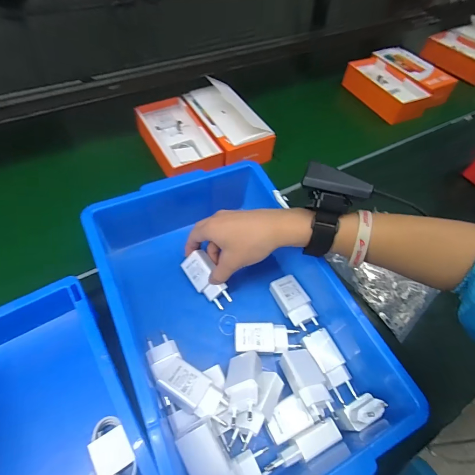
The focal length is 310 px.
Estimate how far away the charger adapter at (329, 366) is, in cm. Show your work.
Opposite edges: (315, 330), (356, 398)
Physical size ≈ 9.7 cm
Size in pixels = sqrt((356 - 315)^2 + (398 - 330)^2) = 79 px
Distance from the camera = focal length * physical size / size in pixels = 310 * 9.7 / 79 = 38.1 cm
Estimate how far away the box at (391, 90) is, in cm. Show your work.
Opposite edges: (348, 63), (420, 116)
Physical size ≈ 21.2 cm
Size in pixels = sqrt((420 - 348)^2 + (116 - 63)^2) = 89 px
Distance from the camera = focal length * physical size / size in pixels = 310 * 21.2 / 89 = 73.8 cm
